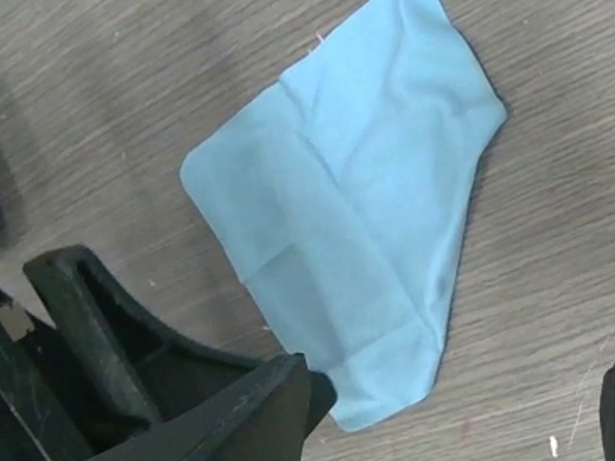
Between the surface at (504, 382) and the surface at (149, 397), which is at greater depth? surface at (504, 382)
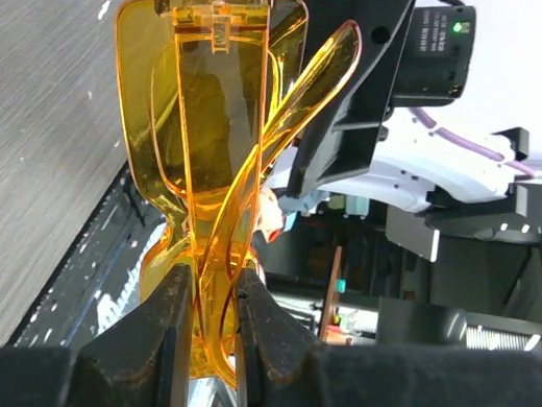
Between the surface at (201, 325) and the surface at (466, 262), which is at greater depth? surface at (466, 262)
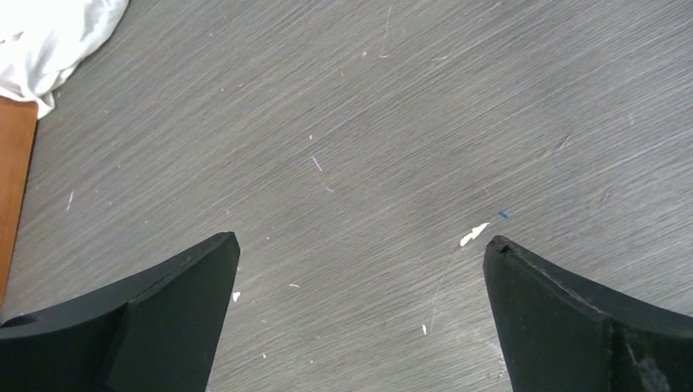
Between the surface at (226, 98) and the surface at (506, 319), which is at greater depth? surface at (226, 98)
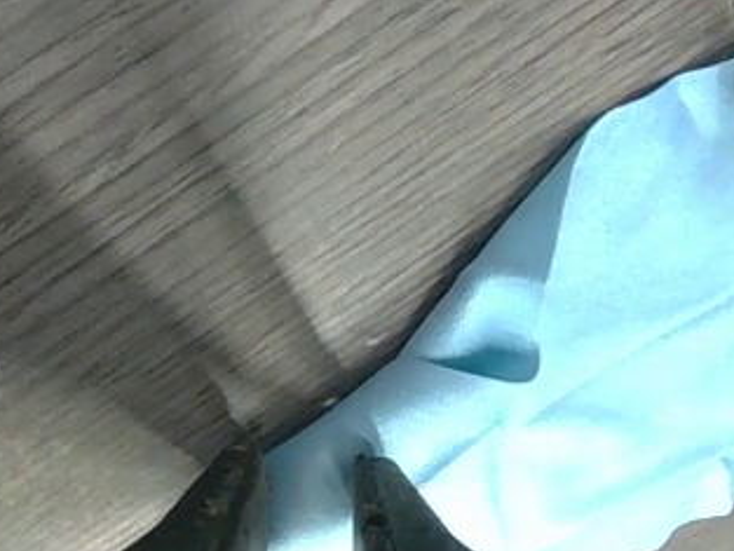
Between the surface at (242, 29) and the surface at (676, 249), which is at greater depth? surface at (676, 249)
